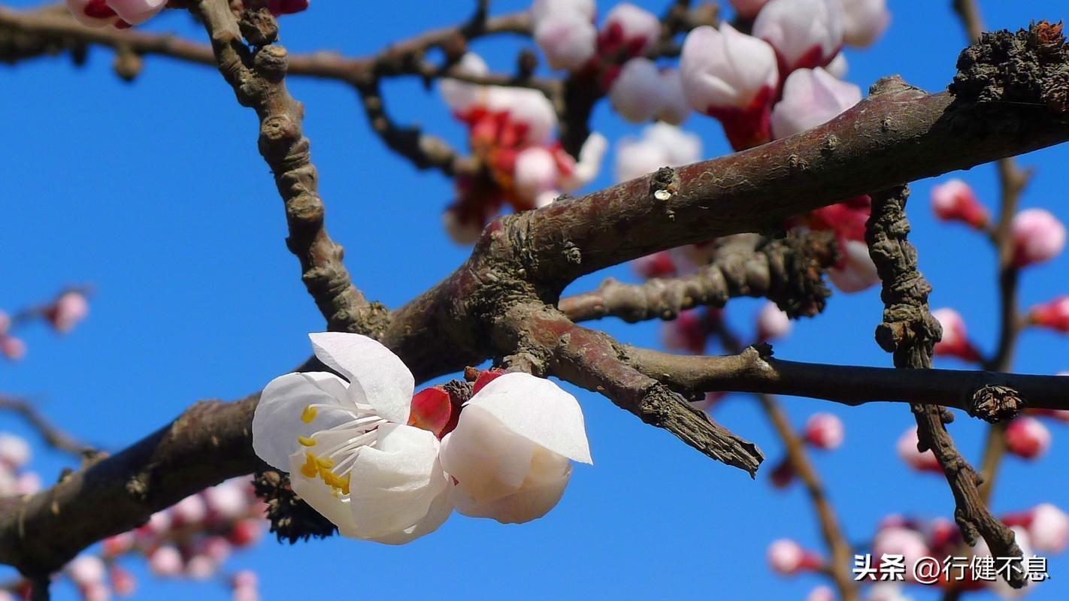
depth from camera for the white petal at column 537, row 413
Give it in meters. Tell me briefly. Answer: Looks like 0.148 m.
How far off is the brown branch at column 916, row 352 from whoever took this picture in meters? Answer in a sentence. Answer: It's roughly 0.171 m from the lens.
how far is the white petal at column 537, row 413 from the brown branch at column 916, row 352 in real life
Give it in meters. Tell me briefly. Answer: approx 0.048 m
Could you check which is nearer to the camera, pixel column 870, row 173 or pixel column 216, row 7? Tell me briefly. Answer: Pixel column 870, row 173, by the look of it.
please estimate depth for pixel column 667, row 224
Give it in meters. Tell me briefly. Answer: Depth: 0.169 m.
